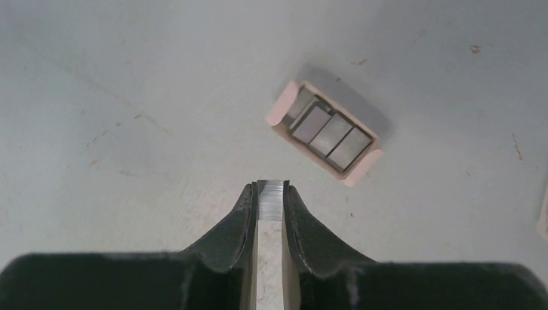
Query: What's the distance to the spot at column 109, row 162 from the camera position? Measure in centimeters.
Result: 25
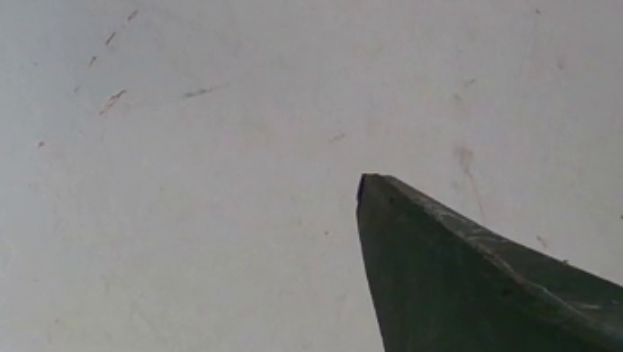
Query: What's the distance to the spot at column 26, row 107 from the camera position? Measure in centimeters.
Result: 22
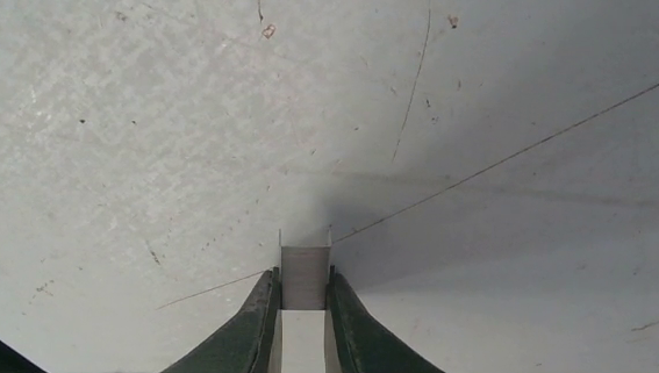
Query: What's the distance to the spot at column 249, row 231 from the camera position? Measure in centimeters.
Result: 14
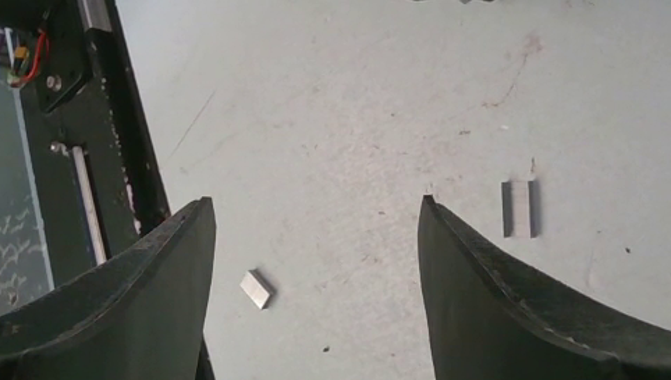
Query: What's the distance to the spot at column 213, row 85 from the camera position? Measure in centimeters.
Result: 40
